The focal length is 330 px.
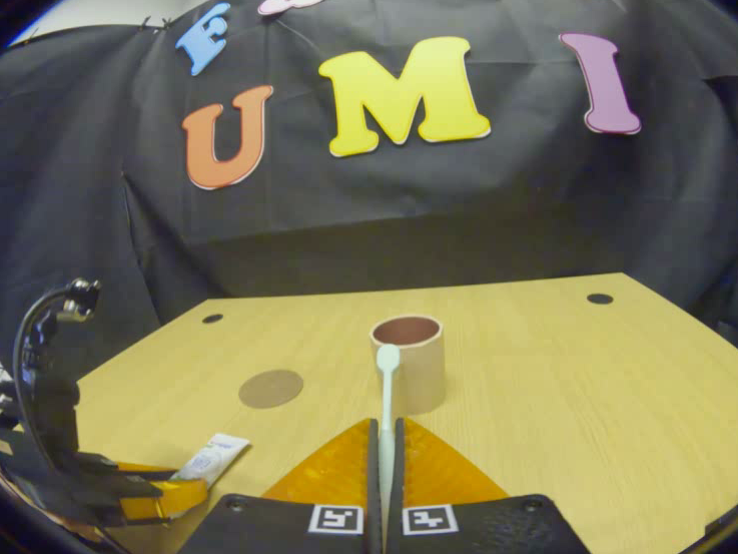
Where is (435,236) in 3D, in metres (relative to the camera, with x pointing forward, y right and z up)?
(0.656, 0.138, 0.096)

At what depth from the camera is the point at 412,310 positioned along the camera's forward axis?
1.933 feet

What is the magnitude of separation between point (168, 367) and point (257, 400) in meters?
0.232

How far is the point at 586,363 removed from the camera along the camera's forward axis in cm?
32.3

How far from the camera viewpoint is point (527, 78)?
0.481 m

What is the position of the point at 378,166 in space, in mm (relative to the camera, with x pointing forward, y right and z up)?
(644, 17, 265)

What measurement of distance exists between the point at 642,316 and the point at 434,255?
0.444 m

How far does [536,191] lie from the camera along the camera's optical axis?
56.1cm

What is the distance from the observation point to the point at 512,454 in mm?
225

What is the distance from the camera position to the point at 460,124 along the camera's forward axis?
566 mm

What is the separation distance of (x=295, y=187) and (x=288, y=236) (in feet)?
0.431

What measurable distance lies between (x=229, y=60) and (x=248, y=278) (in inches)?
29.08

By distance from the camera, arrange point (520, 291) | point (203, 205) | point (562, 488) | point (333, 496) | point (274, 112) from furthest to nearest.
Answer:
point (203, 205) > point (274, 112) > point (520, 291) > point (562, 488) > point (333, 496)

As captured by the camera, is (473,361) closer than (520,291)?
Yes

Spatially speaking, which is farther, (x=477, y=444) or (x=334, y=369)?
(x=334, y=369)

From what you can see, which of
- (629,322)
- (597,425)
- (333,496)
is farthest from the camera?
(629,322)

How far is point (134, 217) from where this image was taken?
81.7 centimetres

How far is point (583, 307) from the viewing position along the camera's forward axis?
465 millimetres

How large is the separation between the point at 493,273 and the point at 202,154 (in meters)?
0.832

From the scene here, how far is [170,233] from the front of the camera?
0.826 m

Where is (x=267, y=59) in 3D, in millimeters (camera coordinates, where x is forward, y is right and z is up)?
(633, -281, 658)

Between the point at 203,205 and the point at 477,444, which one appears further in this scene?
the point at 203,205

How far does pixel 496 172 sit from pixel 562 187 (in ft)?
0.472
